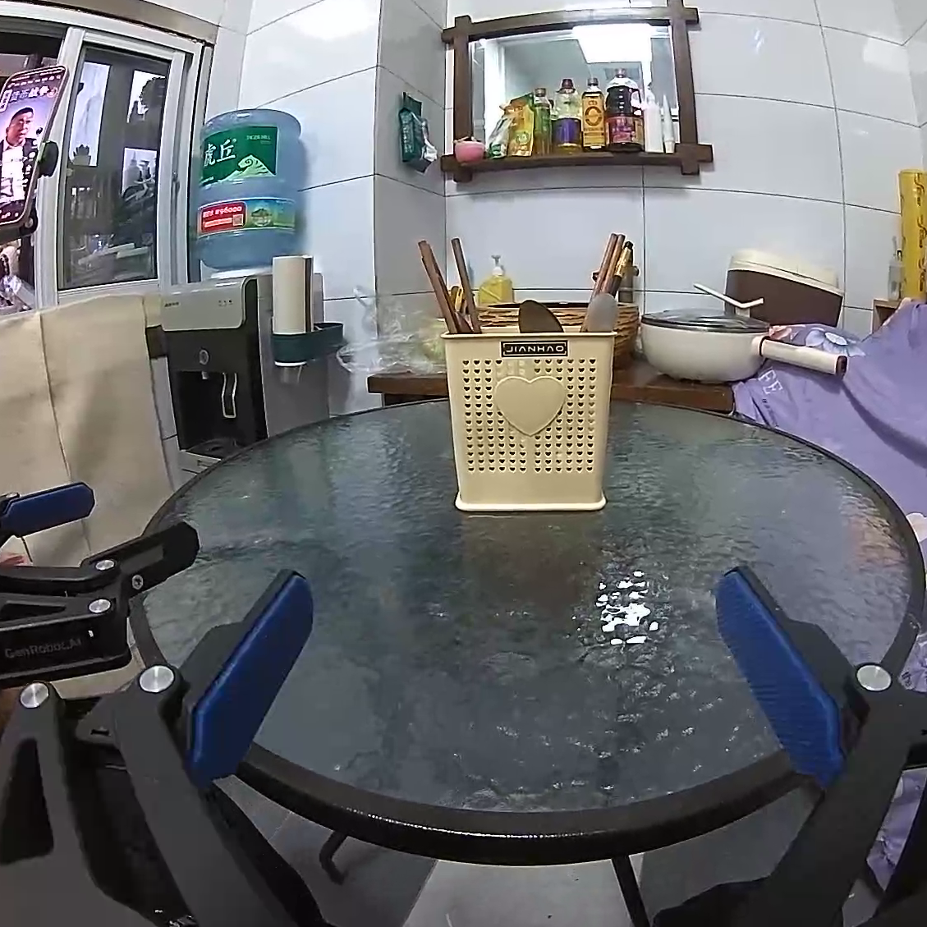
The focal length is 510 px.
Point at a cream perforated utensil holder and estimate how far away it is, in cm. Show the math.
Position in the image: (532, 423)
Edge pixels: (528, 333), (529, 510)
Span in the image = √((529 - 528)² + (510 - 333)²) = 177 px
Real span ≈ 15.6 cm
Distance from the camera = focal length · real span / span in the image = 510 · 15.6 / 177 = 44.9 cm
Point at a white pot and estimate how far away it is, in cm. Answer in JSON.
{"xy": [703, 347], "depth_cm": 92.6}
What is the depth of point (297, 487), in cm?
50.6
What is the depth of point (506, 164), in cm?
130.0
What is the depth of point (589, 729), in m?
0.21
